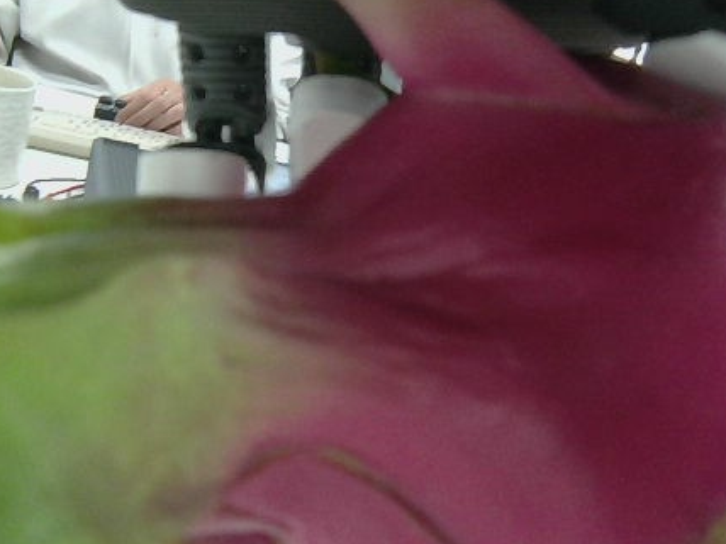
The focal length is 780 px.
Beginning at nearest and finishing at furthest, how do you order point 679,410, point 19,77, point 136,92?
point 679,410
point 19,77
point 136,92

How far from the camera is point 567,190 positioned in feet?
0.268

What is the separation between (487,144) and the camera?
0.277 feet

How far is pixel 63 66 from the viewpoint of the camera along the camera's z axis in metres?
1.200

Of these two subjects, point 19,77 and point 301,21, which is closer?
point 301,21

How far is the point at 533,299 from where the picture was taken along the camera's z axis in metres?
0.080

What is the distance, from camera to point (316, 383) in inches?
3.15

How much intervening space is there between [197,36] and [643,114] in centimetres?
7.2

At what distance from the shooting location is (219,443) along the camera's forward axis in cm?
8.0

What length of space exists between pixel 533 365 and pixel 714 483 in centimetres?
2.0

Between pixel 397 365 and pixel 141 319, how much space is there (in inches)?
1.05

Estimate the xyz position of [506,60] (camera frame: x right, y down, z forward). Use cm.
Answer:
(1.5, -2.2, 8.1)

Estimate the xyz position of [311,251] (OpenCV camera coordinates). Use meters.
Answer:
(-0.006, -0.002, 0.088)

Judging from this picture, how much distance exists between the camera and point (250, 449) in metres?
0.081

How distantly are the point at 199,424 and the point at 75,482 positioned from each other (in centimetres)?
1.3

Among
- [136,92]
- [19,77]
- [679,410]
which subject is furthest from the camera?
[136,92]

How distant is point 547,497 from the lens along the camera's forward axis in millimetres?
77

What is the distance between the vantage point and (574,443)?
7.6 centimetres

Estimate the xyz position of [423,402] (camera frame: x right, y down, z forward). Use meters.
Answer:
(0.006, 0.013, 0.079)

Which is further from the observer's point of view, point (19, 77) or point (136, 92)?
point (136, 92)

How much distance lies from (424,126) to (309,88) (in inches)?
1.44

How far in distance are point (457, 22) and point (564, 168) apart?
0.062ft
